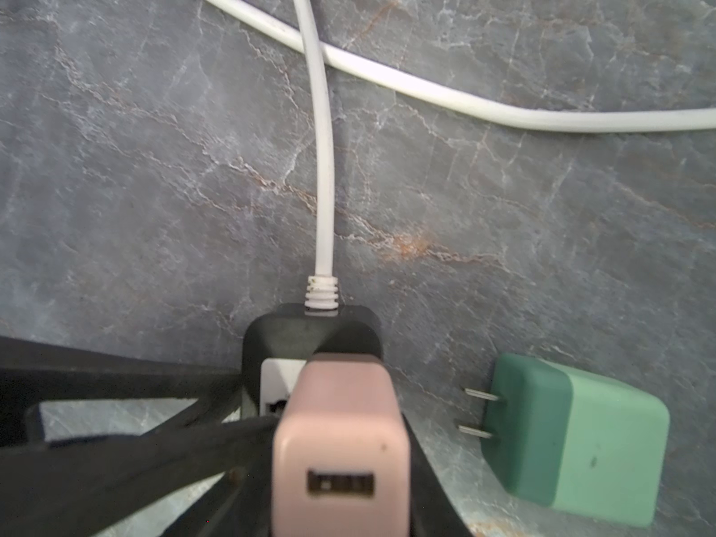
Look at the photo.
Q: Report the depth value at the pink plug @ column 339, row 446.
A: 0.06 m
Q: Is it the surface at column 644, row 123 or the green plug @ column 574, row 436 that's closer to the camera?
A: The green plug @ column 574, row 436
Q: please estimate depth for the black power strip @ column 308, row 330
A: 0.10 m
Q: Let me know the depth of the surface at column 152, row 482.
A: 0.07 m
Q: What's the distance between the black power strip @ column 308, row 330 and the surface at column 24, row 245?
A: 0.16 m
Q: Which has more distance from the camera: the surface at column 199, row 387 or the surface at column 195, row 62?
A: The surface at column 195, row 62
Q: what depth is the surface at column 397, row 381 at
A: 0.13 m
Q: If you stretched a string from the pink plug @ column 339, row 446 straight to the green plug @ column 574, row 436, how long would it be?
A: 0.09 m
